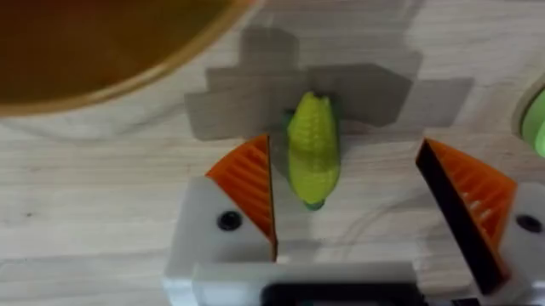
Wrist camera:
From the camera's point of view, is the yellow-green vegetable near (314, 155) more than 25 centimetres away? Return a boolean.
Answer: False
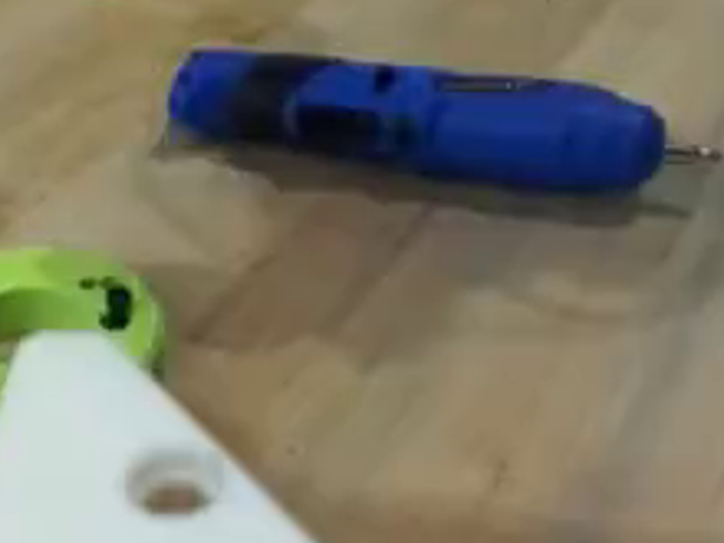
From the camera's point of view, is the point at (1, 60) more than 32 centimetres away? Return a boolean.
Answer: True
